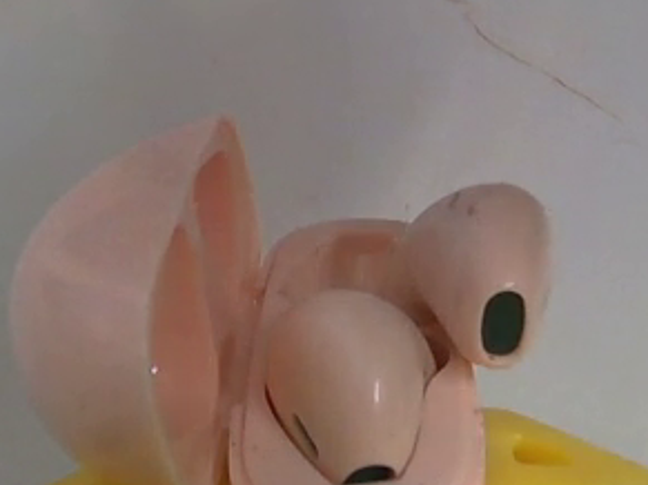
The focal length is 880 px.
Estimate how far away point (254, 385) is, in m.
0.07
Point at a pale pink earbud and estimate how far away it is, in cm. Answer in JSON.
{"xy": [348, 357], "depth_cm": 7.1}
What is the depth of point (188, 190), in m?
0.08
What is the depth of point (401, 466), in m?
0.07
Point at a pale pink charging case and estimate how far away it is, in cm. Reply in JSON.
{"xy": [145, 294], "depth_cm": 6.5}
